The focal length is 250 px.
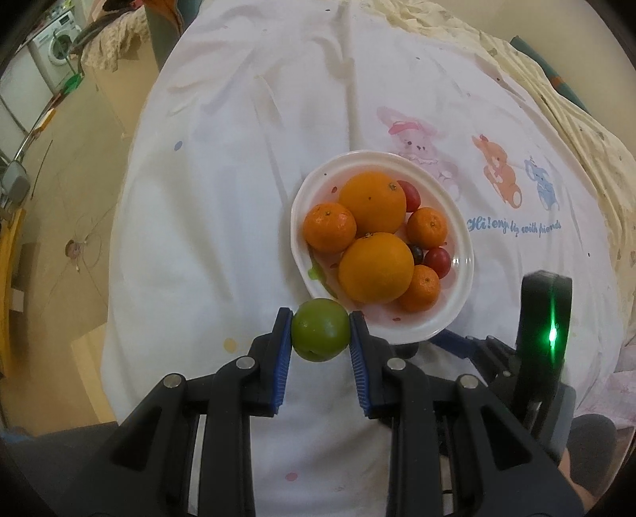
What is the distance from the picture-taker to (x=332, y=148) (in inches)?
9.92

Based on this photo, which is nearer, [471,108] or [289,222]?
[289,222]

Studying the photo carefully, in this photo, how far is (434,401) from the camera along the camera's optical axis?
0.206ft

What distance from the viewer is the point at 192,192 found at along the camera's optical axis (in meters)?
0.182

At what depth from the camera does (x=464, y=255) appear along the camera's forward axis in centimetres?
23.7

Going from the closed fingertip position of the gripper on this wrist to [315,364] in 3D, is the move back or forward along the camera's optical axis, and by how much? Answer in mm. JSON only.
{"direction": "forward", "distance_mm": 55}

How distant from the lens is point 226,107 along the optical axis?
0.228m

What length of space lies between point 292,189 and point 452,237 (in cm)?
18.3

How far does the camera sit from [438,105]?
0.323m

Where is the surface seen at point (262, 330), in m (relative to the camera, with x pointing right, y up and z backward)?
(-0.044, -0.058, -0.180)

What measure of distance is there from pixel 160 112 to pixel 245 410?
0.317 m

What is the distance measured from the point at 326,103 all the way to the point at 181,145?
184mm

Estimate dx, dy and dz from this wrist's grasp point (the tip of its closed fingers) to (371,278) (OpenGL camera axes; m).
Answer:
(0.039, 0.018, -0.047)

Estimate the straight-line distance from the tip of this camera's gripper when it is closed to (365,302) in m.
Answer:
0.070

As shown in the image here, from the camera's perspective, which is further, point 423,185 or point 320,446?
point 423,185

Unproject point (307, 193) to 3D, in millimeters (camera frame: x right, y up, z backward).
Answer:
(-10, 56, -217)

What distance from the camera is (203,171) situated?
190 millimetres

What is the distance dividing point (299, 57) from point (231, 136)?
213 millimetres

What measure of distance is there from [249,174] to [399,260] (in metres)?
0.153

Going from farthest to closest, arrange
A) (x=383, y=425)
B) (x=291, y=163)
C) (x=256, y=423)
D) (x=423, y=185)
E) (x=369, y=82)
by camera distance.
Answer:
(x=369, y=82) → (x=423, y=185) → (x=291, y=163) → (x=383, y=425) → (x=256, y=423)

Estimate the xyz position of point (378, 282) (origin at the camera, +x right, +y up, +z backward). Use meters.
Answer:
(0.044, -0.020, -0.178)

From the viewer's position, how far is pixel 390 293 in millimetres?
182

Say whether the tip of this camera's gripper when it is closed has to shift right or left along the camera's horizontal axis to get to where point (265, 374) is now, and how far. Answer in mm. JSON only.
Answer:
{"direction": "left", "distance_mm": 18}

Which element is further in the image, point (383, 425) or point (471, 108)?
point (471, 108)

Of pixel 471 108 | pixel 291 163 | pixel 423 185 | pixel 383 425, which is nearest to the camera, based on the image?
pixel 383 425

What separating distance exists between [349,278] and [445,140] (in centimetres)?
27.3

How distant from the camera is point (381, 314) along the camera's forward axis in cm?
21.0
